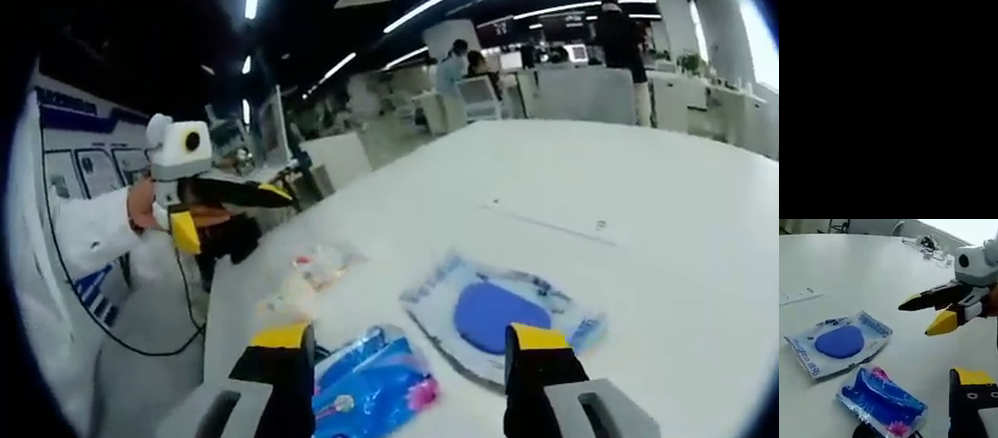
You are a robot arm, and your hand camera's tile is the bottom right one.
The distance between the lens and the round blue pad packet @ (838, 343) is 14.0 in.
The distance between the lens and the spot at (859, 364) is 13.8 in.
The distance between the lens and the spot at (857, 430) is 9.3 in.
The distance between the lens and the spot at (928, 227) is 84.8 in.
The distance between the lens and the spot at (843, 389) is 10.7 in.
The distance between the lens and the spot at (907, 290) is 26.8 in.
